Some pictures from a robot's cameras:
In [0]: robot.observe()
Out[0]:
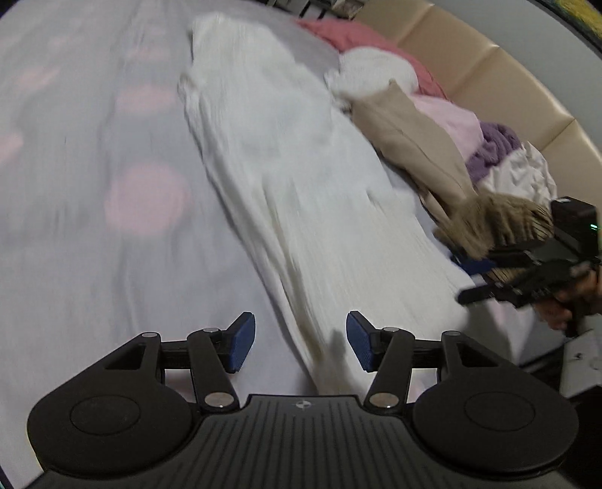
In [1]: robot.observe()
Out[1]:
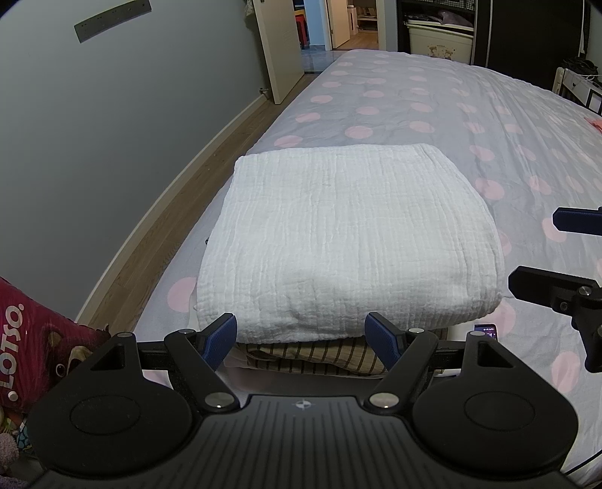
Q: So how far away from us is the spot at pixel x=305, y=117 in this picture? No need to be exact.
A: Approx. 77 cm.
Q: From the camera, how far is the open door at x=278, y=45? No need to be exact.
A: Approx. 177 cm.
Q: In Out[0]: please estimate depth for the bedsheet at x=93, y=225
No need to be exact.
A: Approx. 15 cm.
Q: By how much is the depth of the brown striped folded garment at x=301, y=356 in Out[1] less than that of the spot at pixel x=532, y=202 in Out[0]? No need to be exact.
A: 14 cm.
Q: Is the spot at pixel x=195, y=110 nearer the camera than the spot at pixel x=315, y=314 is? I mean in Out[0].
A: No.
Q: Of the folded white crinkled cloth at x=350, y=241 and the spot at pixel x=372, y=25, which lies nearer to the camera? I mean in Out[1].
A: The folded white crinkled cloth at x=350, y=241.
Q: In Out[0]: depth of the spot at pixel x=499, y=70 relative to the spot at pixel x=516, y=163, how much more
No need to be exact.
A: Approx. 27 cm.
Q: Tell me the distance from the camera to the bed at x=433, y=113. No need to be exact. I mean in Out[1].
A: Approx. 72 cm.
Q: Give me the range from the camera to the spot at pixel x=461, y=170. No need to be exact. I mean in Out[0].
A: Approx. 43 cm.
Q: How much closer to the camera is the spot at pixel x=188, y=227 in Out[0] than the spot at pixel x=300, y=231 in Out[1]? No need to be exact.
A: 4 cm.
